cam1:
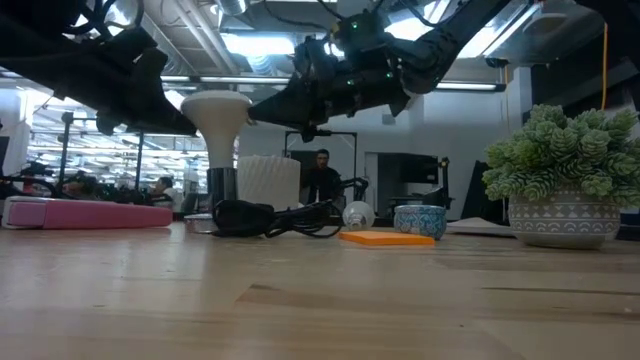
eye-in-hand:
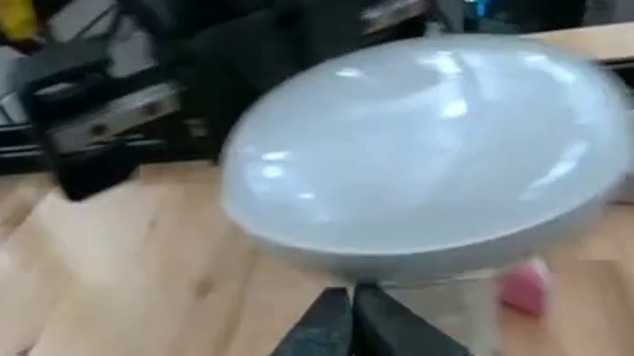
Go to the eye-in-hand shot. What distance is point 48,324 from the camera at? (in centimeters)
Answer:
33 centimeters
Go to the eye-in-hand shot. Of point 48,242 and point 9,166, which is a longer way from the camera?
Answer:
point 9,166
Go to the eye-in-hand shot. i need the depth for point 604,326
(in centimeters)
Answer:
27 centimeters
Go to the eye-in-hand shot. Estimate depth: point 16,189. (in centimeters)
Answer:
47 centimeters
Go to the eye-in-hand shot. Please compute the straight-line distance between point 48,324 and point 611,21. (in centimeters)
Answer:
223 centimeters
